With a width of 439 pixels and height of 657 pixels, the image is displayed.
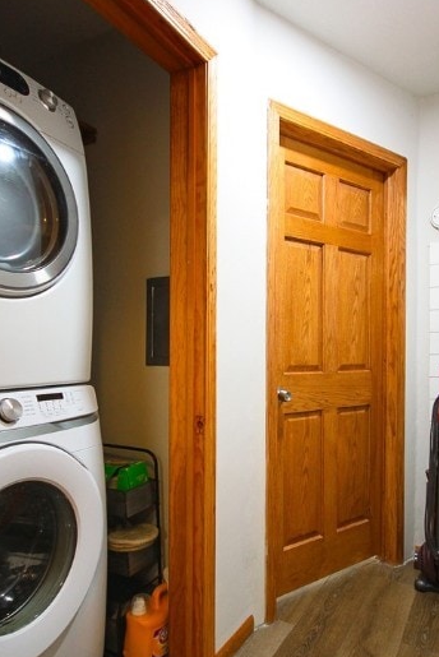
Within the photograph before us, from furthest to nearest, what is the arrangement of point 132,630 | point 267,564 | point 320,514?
point 320,514
point 267,564
point 132,630

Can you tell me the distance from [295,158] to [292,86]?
28 cm

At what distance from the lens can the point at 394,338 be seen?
2.20 m

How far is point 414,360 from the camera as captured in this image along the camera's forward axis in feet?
7.50

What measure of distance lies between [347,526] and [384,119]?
6.87ft

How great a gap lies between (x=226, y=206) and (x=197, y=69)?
43 centimetres

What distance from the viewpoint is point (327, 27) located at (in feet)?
6.24

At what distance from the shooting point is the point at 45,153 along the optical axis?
52.5 inches

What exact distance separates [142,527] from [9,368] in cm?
83

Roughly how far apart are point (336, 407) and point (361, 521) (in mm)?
659

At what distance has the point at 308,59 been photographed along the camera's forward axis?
194cm

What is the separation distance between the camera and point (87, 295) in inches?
55.8

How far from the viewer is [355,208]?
7.23 feet

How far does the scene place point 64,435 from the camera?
4.12 ft

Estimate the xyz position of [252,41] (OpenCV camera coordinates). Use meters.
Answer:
(0.13, -1.10, 1.74)

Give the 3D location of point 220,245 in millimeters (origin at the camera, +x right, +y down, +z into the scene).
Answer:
(5, -278, 1489)

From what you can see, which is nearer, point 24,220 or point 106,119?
point 24,220

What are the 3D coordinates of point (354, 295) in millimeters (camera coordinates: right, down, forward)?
(692, -162, 2164)

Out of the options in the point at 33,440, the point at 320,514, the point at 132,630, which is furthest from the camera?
the point at 320,514

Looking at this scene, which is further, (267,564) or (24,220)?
(267,564)

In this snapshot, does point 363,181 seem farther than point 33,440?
Yes

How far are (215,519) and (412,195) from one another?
1.98 meters

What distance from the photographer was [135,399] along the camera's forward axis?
1.75 metres
